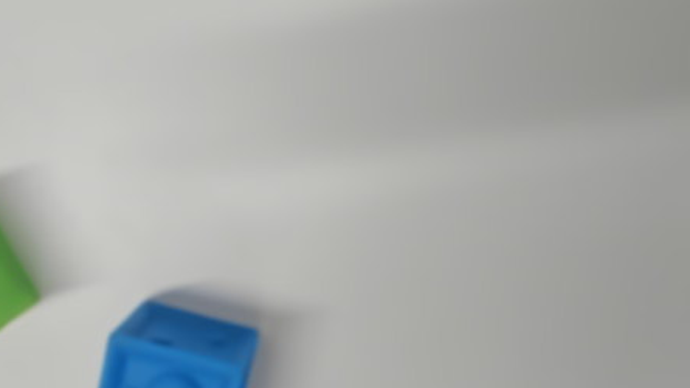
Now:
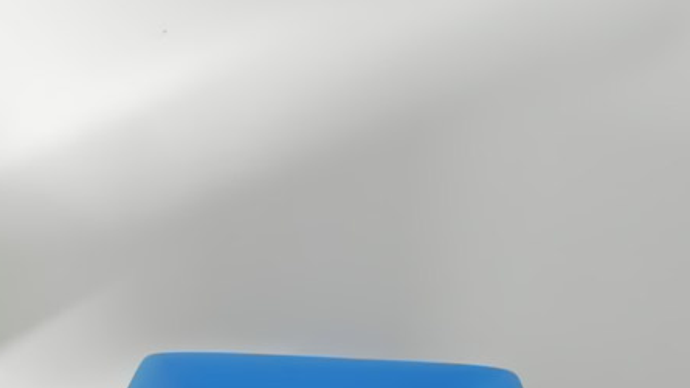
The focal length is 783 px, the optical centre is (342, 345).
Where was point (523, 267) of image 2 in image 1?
[271, 307]
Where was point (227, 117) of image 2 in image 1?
[164, 228]
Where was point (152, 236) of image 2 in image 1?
[127, 266]
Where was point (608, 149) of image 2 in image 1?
[307, 270]
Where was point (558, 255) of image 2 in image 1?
[285, 305]
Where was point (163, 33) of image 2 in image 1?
[145, 194]
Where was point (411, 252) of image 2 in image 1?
[228, 293]
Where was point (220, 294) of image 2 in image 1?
[150, 294]
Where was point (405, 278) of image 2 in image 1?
[224, 302]
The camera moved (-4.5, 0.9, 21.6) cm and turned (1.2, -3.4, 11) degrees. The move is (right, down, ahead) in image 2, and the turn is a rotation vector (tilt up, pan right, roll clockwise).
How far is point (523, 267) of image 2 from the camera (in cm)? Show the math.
Match in image 1: (271, 307)
Lens distortion: small
Without the rotation = (271, 307) rotated by (-1.2, 3.4, -11) degrees = (313, 333)
Parallax in x = 313 - 523 = -210 px
Pixels from centre = 313 - 342 = -29 px
Depth = (focal length · move right - pixels from centre · move ahead) / parallax = (783 · (-4.5) - (-29) · 21.6) / (-210) = (-3523.5 - (-626.4)) / (-210) = -2897.1 / (-210) = 13.8 cm
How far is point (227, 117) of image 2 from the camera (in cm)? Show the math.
Match in image 1: (164, 228)
Lens distortion: small
Without the rotation = (164, 228) rotated by (-1.2, 3.4, -11) degrees = (195, 277)
Parallax in y = 277 - 117 = 160 px
Pixels from centre = 277 - 345 = -68 px
Depth = (focal length · move down - pixels from centre · move ahead) / parallax = (783 · 0.9 - (-68) · 21.6) / 160 = (704.7 - (-1468.8)) / 160 = 2173.5 / 160 = 13.6 cm
